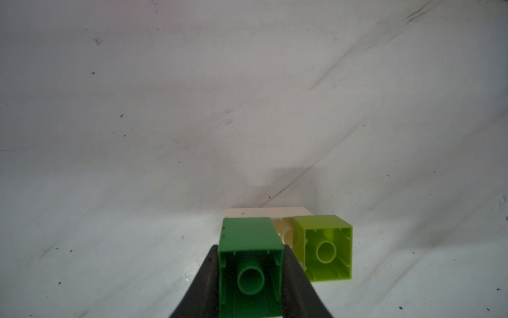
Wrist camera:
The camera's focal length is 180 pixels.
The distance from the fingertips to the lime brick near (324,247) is 47 millimeters.
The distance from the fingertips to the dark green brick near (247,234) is 11 millimeters.
